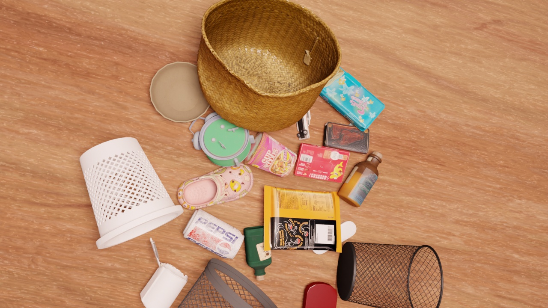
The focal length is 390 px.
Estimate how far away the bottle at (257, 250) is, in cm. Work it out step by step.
Opposite edges: (255, 226), (260, 280)
Actual size ≈ 13.7 cm
Apparent size = sqrt((260 - 255)^2 + (280 - 226)^2) = 54 px
Depth = focal length * actual size / apparent size = 390 * 13.7 / 54 = 98.9 cm
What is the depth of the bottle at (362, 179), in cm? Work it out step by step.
Opposite edges: (378, 152), (346, 202)
Actual size ≈ 15.9 cm
Apparent size = sqrt((378 - 346)^2 + (202 - 152)^2) = 59 px
Depth = focal length * actual size / apparent size = 390 * 15.9 / 59 = 105.1 cm
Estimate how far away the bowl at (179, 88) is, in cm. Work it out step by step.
Opposite edges: (179, 61), (180, 122)
Actual size ≈ 15.3 cm
Apparent size = sqrt((180 - 179)^2 + (122 - 61)^2) = 61 px
Depth = focal length * actual size / apparent size = 390 * 15.3 / 61 = 97.8 cm
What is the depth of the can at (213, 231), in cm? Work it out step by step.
Opposite edges: (188, 221), (240, 248)
Actual size ≈ 14.3 cm
Apparent size = sqrt((240 - 188)^2 + (248 - 221)^2) = 59 px
Depth = focal length * actual size / apparent size = 390 * 14.3 / 59 = 94.5 cm
